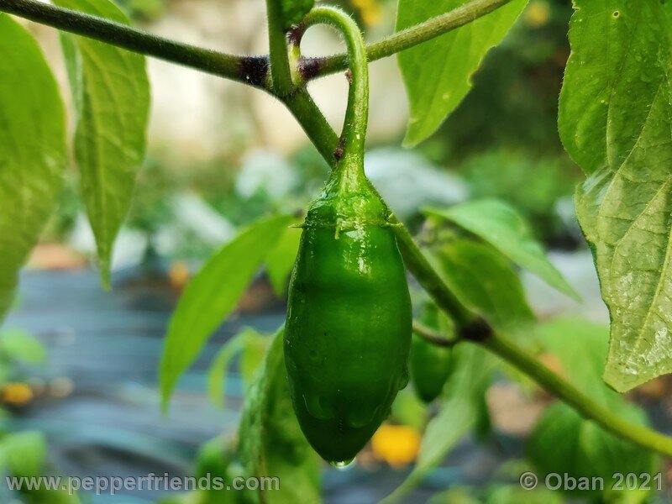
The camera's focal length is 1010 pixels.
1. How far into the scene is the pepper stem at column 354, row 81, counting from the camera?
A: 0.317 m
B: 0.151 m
B: 0.151 m
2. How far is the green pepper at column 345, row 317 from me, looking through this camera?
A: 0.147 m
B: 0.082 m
A: 0.147 m
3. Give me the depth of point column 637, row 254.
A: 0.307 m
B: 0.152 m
B: 0.152 m
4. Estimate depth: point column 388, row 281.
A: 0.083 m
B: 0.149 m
B: 0.149 m
